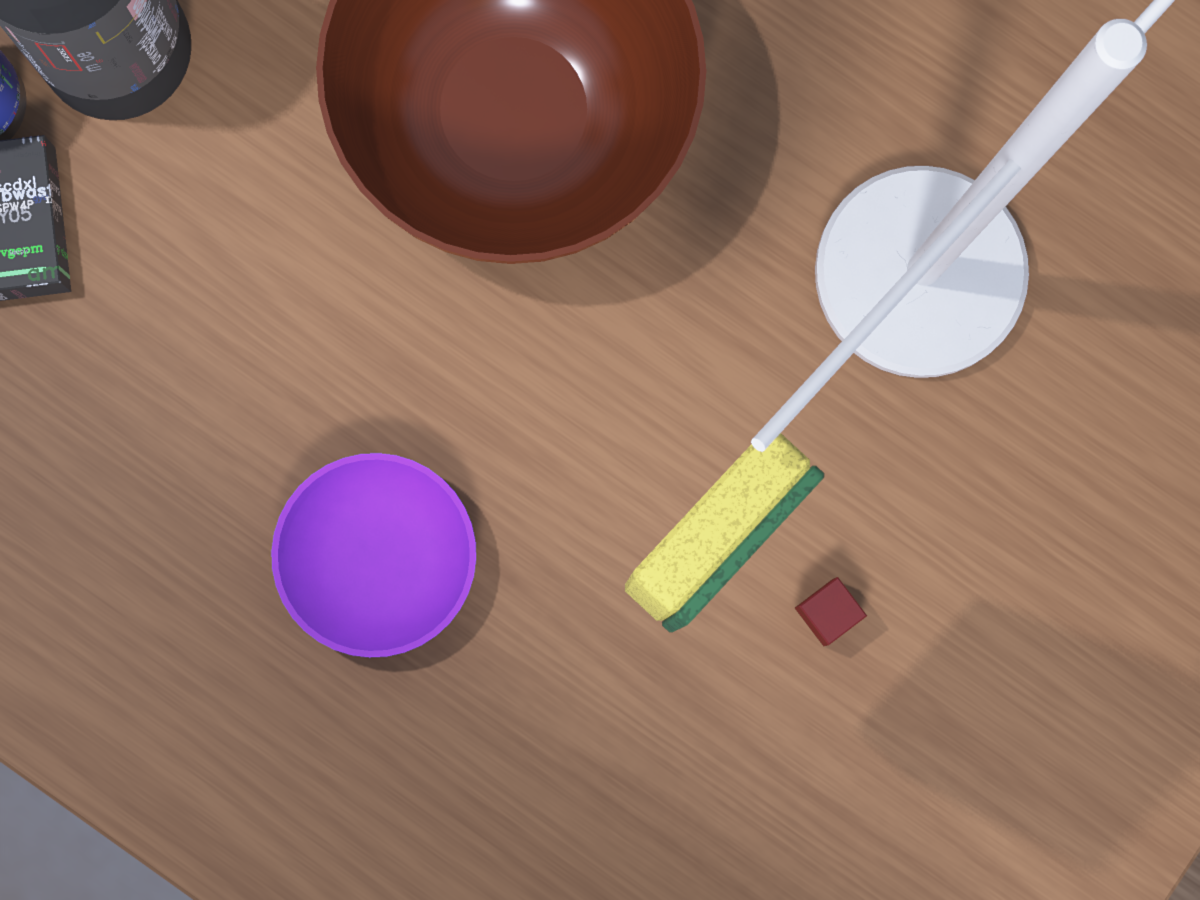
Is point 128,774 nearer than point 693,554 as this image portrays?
No

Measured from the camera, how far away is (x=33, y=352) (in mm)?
1133

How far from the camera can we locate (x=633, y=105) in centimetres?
113.8

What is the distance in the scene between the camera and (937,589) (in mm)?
1131

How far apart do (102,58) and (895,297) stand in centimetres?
40.9

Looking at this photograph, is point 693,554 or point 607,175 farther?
point 607,175

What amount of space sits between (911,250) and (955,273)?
2.4cm

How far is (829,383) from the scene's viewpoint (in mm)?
1141

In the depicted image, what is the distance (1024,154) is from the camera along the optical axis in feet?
2.85

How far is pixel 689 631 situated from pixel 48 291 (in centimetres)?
35.4

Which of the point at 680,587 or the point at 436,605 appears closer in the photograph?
the point at 680,587

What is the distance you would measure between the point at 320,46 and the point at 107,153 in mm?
139

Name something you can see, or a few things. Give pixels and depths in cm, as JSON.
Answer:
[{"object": "sponge", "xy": [722, 532], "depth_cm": 81.4}]

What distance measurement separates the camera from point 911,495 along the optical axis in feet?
3.73

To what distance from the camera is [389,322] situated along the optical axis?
44.83 inches

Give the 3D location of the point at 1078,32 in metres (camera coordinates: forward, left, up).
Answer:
(1.163, -0.241, 0.210)

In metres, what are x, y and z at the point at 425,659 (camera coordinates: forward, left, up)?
(1.121, 0.085, -0.102)

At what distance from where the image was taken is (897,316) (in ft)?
3.71
